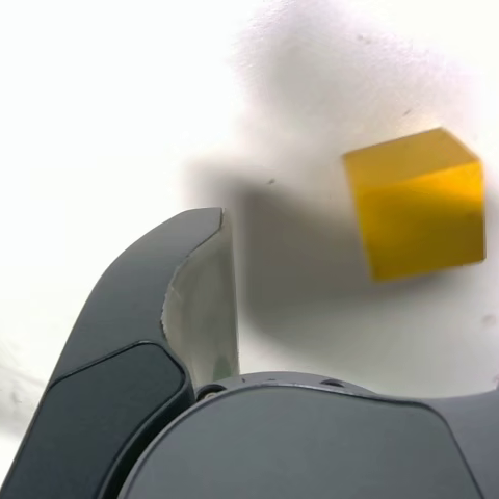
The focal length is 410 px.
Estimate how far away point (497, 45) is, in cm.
14.4
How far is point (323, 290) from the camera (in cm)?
21.1
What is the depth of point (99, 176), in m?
0.193
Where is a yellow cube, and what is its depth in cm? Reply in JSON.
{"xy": [415, 184], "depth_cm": 13.4}
